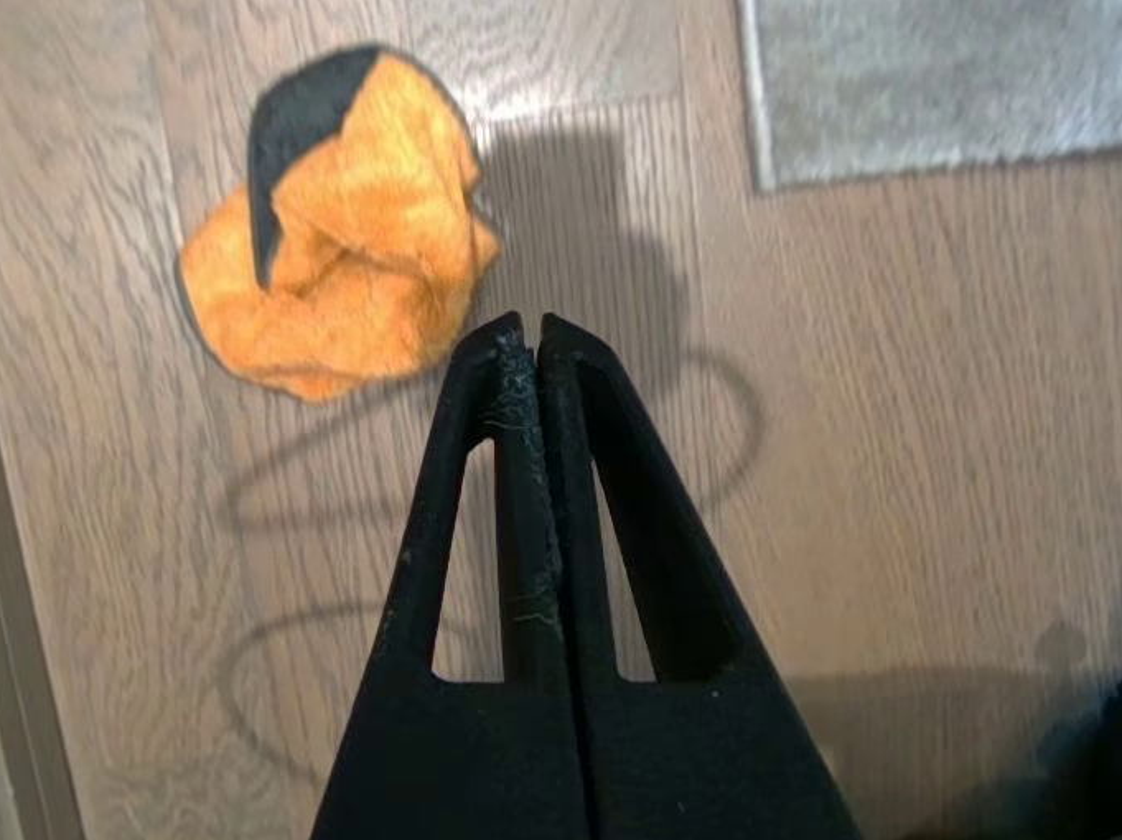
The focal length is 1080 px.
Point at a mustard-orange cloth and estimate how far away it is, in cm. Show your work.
Position in the image: (353, 317)
Edges: (234, 372), (473, 148)
Size in pixels = √((473 − 234)² + (372 − 148)²) = 328 px
Actual size ≈ 15.9 cm
Depth = focal length × actual size / size in pixels = 1080 × 15.9 / 328 = 52.4 cm
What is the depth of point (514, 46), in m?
0.520
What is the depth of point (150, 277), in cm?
54.9
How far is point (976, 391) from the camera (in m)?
0.546
